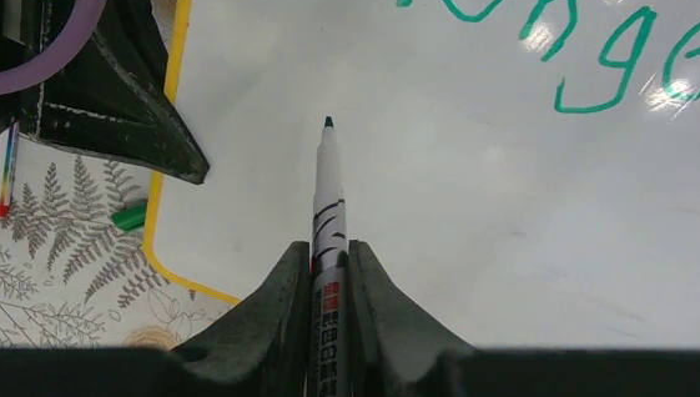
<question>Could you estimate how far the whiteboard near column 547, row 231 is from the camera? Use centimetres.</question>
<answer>~26.5 cm</answer>
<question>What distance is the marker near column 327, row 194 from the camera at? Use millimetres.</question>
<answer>~158 mm</answer>
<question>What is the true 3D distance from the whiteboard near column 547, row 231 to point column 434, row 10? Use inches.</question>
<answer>~4.8 in</answer>
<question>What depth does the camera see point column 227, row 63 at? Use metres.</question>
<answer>~0.237 m</answer>
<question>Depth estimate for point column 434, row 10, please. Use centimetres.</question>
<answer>~21.0 cm</answer>
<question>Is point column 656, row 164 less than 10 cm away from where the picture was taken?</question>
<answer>no</answer>
